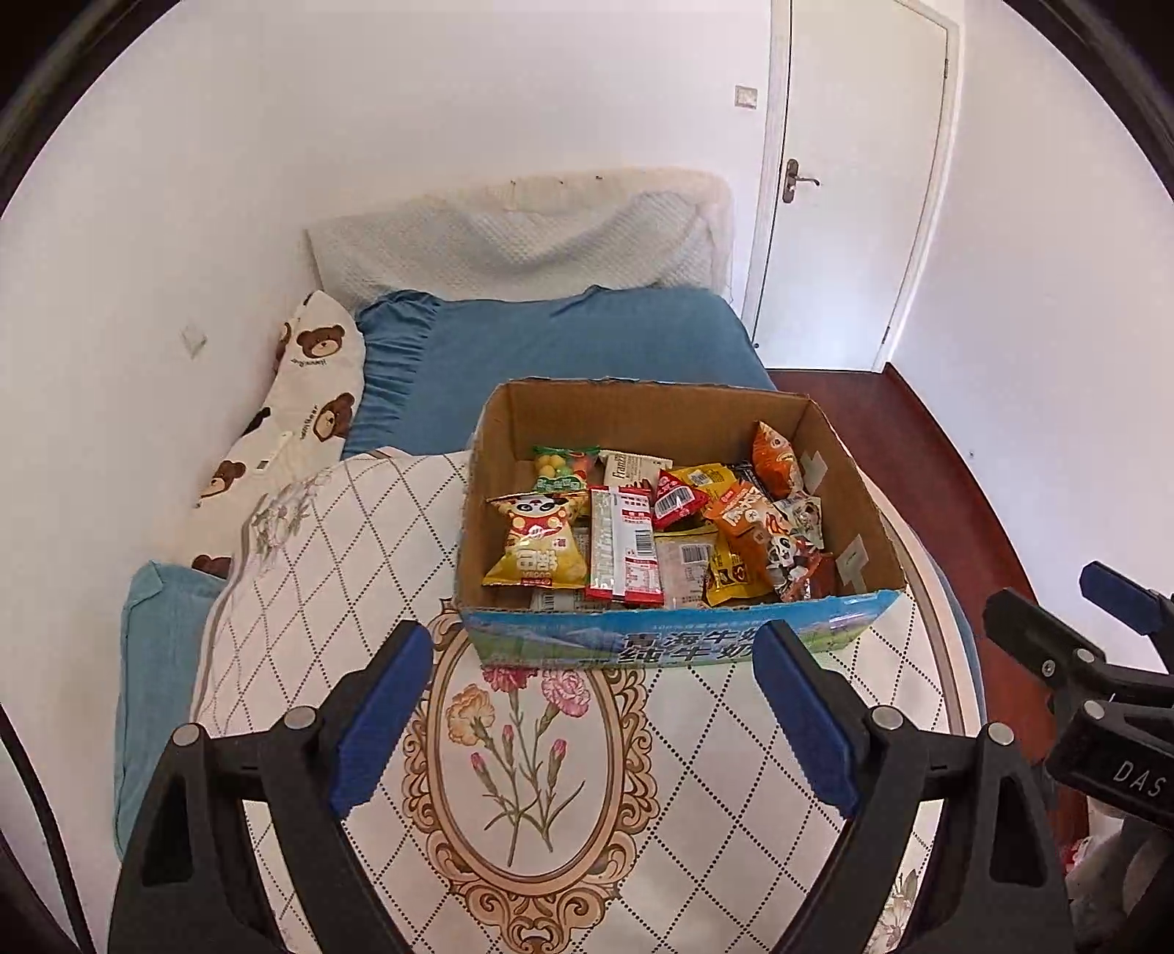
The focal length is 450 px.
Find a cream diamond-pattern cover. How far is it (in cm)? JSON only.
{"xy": [690, 836], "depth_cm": 26.7}
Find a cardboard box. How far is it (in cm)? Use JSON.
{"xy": [682, 422], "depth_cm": 45.7}
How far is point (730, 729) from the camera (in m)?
0.312
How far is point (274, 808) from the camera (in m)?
0.046
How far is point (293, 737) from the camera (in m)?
0.063
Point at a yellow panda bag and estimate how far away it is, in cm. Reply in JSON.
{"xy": [540, 555], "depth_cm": 33.7}
